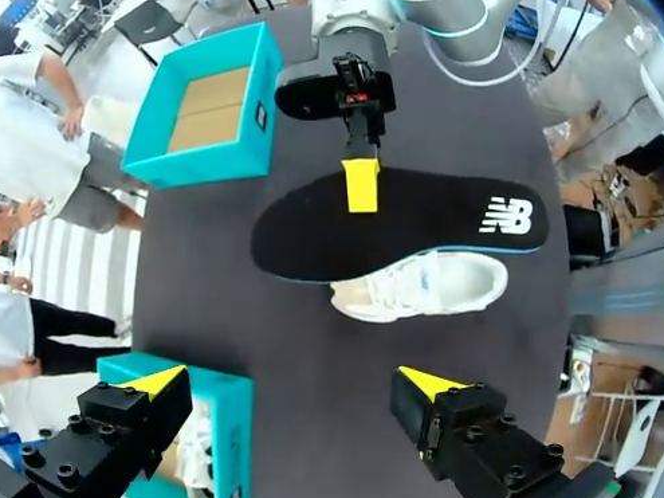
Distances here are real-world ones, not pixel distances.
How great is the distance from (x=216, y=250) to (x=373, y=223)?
0.428m

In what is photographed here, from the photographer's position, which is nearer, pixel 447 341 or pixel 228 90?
pixel 447 341

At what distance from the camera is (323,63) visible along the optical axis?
8.41 inches

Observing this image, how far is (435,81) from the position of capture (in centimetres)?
55.5

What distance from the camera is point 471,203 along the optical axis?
0.203 metres

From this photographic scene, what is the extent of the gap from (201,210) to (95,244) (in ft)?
5.832

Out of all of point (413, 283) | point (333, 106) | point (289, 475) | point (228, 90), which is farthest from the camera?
point (228, 90)

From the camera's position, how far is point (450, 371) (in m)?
0.446

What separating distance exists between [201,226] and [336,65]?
48.7 centimetres

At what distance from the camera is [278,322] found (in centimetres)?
50.3

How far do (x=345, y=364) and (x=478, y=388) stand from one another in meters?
0.434

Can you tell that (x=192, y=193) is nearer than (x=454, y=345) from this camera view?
No

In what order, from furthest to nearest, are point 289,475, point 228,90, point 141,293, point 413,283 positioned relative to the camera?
point 228,90, point 141,293, point 289,475, point 413,283

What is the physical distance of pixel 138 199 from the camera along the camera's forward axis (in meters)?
1.528

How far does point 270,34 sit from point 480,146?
541 millimetres

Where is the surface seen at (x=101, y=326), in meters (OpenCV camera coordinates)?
(-1.326, 0.445, 1.202)

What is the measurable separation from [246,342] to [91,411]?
0.482m

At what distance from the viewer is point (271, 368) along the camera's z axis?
488 mm

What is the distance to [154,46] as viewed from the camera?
1973mm

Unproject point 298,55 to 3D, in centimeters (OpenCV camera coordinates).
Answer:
(-6.9, -51.2, 62.2)

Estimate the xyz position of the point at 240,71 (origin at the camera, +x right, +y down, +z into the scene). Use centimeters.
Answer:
(-22.8, -48.6, 63.3)

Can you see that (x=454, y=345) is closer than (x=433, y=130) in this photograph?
Yes

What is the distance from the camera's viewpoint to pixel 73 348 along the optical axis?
0.853 meters
